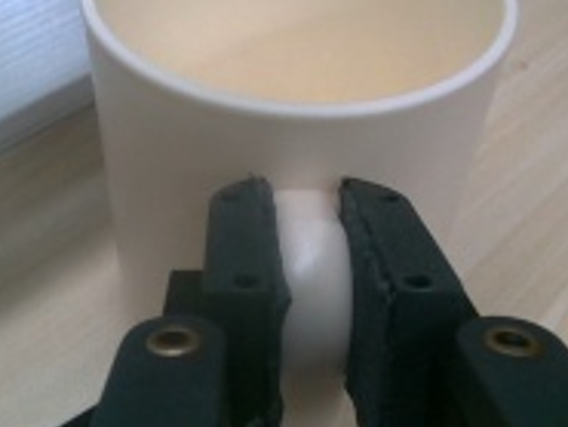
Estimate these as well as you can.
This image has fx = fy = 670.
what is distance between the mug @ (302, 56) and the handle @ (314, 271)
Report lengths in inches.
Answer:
The estimated distance from the handle @ (314, 271) to the mug @ (302, 56) is 4.5 inches.
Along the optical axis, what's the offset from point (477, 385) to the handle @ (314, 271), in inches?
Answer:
Relative to point (477, 385), the handle @ (314, 271) is further back by 0.9 inches.
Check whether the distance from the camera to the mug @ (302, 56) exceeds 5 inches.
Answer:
Yes.
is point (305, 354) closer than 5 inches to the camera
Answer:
Yes.
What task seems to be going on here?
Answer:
The gripper is grasping a mug by its handle.
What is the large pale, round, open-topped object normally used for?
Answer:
Holding drinks
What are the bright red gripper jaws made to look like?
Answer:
The gripper jaws aren't bright red; they are black or very dark.
